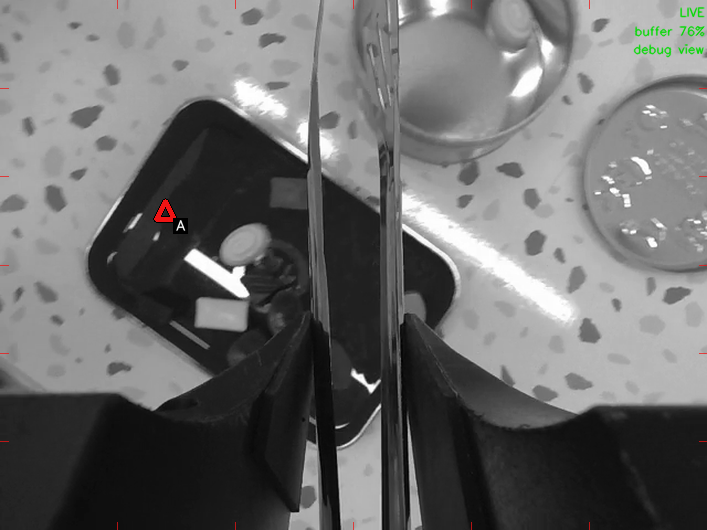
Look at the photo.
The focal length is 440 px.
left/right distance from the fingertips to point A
146 mm left

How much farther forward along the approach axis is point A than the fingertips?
161 mm

